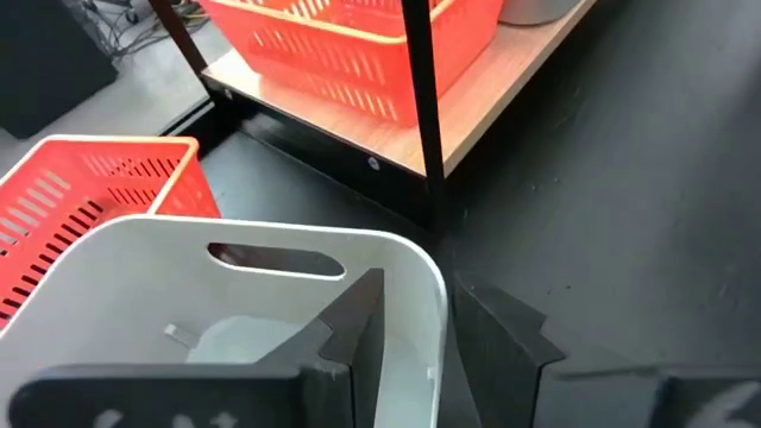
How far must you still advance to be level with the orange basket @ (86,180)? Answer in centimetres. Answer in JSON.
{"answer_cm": 13.9}
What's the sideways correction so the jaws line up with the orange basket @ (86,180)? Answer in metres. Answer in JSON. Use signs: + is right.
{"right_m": -0.200}
